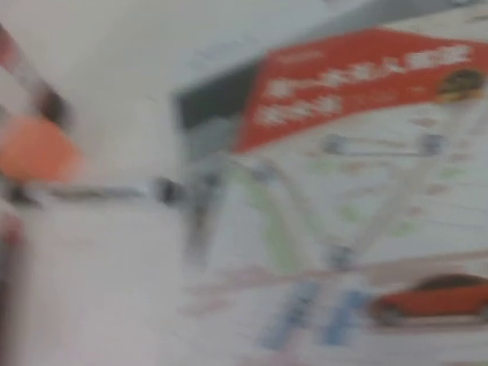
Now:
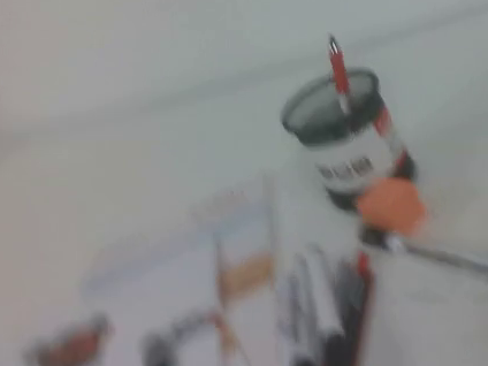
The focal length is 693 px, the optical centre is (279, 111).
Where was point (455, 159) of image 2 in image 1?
[104, 92]
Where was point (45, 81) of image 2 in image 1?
out of view
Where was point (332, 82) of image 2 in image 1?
out of view
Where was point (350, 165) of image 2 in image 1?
out of view
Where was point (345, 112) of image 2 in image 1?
out of view
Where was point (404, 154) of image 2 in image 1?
[43, 93]
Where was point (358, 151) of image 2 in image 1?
out of view
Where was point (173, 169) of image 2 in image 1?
out of view
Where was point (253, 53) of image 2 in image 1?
out of view
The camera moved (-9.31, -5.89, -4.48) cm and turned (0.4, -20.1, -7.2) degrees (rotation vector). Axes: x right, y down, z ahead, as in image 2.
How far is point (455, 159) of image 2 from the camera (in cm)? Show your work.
Same point in image 1: (104, 92)
Lens distortion: small
Without the rotation = (104, 92) rotated by (-0.4, 20.1, 7.2) degrees = (354, 91)
Parallax in x = 354 - 455 = -101 px
Pixels from centre = 354 - 279 = 75 px
Depth = (focal length * move right - pixels from centre * move ahead) / parallax = (693 * (-9.31) - 75 * (-4.48)) / (-101) = (-6451.83 - (-336)) / (-101) = -6115.83 / (-101) = 60.6 cm
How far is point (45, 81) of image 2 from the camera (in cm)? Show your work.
Same point in image 1: out of view, so can't triangulate
Estimated depth ≈ 115.7 cm
